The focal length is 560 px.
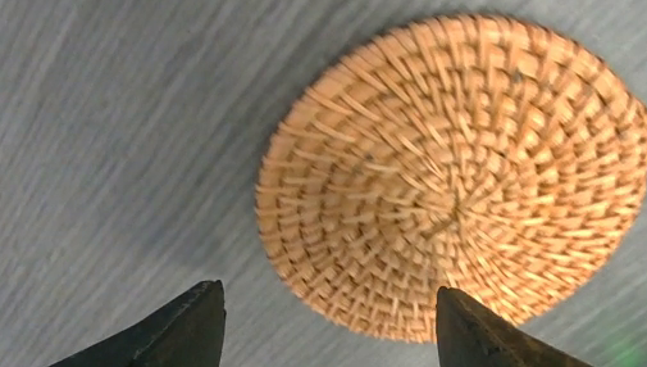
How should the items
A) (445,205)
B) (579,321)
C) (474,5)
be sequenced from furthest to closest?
(579,321) > (445,205) > (474,5)

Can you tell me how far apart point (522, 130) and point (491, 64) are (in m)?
0.019

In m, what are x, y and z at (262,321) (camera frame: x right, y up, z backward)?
(-0.019, -0.042, -0.168)

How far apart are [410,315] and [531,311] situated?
0.118 ft

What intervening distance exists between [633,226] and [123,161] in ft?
0.455

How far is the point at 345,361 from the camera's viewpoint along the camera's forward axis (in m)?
0.179

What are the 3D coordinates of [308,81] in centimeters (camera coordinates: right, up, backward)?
(-0.3, 2.3, -12.8)

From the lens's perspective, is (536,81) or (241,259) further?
(241,259)

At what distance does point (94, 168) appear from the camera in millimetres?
138

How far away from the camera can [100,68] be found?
12.4cm

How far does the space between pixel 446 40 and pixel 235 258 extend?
0.080 m

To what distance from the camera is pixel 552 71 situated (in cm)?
12.3

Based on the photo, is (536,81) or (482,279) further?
(482,279)

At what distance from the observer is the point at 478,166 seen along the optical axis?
0.446 ft

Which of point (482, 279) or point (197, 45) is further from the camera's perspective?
point (482, 279)

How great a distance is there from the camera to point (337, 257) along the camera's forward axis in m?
0.148

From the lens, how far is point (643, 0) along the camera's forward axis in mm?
120

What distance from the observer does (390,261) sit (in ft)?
0.490

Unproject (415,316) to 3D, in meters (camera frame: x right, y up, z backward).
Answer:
(0.027, -0.039, -0.160)

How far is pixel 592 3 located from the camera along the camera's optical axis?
0.394 ft

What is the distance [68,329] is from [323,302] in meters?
0.079

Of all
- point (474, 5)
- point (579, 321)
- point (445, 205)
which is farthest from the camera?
point (579, 321)

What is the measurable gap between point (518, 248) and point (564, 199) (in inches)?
0.70
